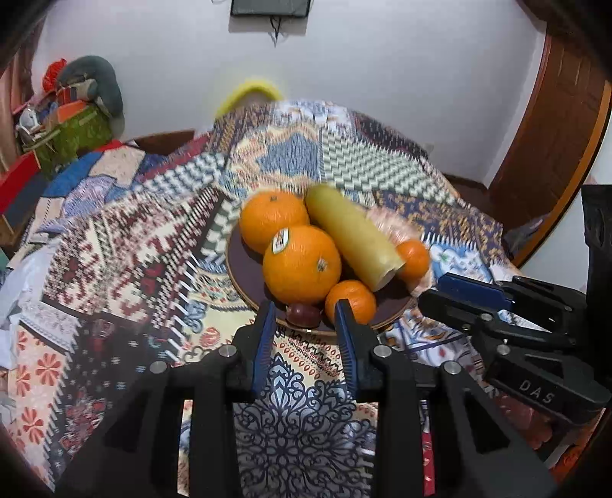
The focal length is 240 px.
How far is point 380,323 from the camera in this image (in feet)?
0.560

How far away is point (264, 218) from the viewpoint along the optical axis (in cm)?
19.8

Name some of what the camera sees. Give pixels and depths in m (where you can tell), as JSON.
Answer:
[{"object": "dark screen", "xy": [270, 7]}, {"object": "patchwork cloth", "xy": [126, 249], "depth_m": 0.195}]

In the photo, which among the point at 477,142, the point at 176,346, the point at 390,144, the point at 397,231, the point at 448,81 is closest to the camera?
the point at 176,346

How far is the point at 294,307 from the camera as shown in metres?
0.164

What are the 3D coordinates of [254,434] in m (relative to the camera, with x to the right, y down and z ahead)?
(-0.035, 0.124, 0.117)

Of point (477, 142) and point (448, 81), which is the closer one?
point (448, 81)

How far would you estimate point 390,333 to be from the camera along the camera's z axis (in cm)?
18.6

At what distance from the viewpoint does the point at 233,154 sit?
1.231ft

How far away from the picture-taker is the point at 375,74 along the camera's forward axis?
1082 millimetres

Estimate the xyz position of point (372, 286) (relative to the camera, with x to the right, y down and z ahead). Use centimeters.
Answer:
(4.6, 2.7, 15.8)

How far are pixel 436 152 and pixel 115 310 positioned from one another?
6.584 ft

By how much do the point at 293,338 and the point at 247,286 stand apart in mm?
57

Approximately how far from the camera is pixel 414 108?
1.260 metres

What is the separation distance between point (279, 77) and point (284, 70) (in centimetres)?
4.9

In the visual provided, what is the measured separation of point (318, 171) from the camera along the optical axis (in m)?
0.381

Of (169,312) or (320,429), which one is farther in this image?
(169,312)

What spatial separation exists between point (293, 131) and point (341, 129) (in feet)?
0.447
